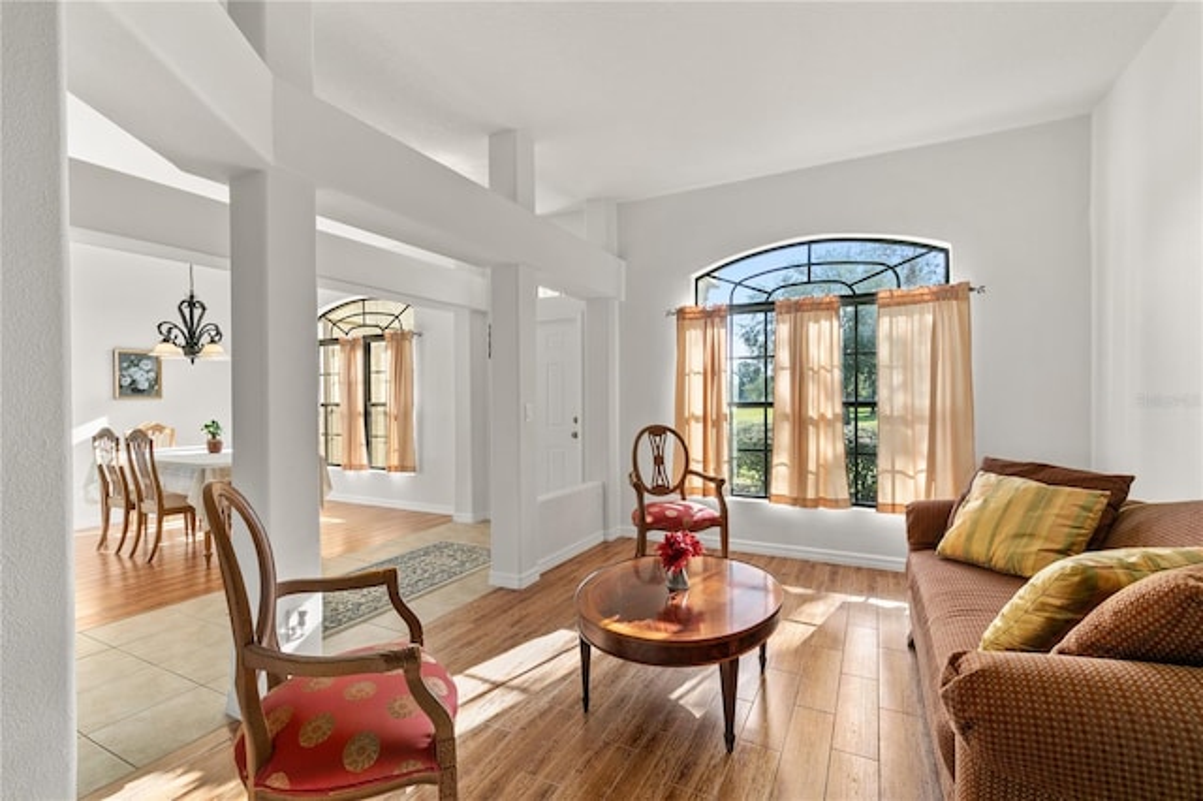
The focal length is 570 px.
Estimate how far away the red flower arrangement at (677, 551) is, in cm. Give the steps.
Edges: (657, 550), (703, 550)
Physical span ~ 18.5 cm
Apparent span = 703 - 657 = 46 px
Depth = focal length * physical span / apparent span = 570 * 18.5 / 46 = 229.2 cm
